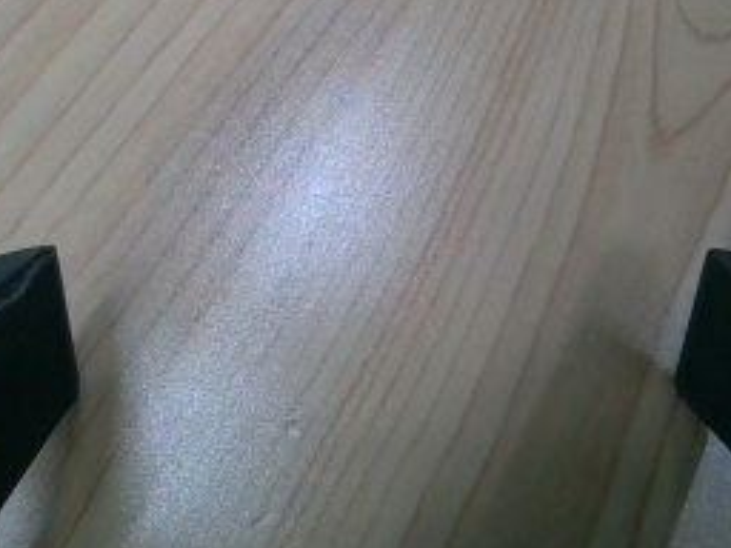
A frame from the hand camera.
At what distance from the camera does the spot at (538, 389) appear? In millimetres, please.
The spot at (538, 389) sits about 98 mm away.
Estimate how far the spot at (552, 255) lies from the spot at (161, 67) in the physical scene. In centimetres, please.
The distance is about 8.1 cm.
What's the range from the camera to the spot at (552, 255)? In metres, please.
That's 0.107 m.
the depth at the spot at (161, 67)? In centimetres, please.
That's 11.8 cm.
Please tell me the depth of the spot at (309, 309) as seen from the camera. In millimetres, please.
Looks like 101 mm.
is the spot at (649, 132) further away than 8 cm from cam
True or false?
true
